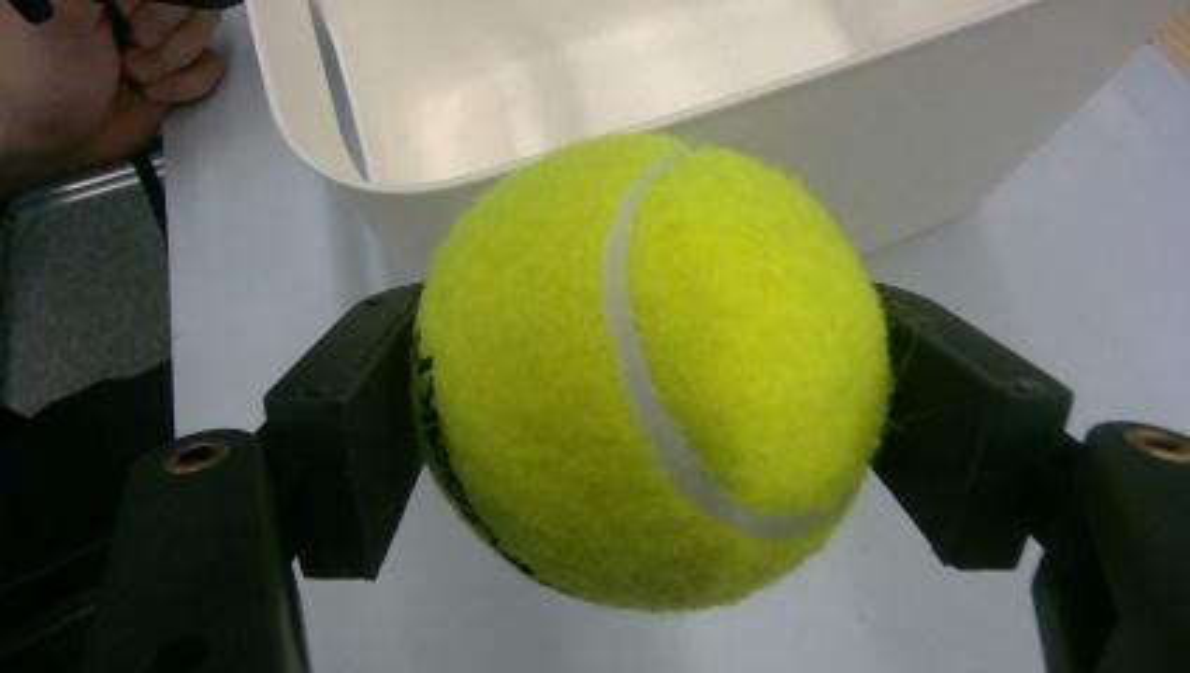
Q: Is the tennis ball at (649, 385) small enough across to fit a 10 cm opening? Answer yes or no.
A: yes
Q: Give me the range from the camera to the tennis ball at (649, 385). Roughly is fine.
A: 6 cm
